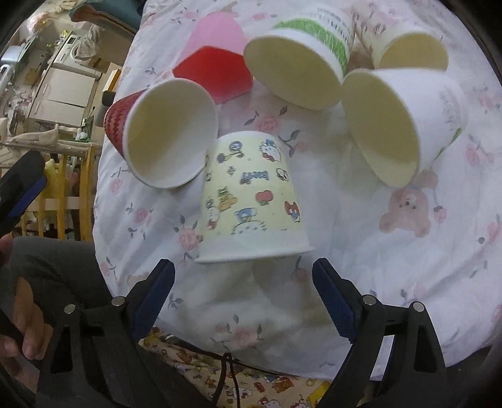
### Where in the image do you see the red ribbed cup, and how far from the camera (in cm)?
(163, 131), 13.9 centimeters

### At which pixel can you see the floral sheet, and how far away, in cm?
(392, 266), 9.9 centimeters

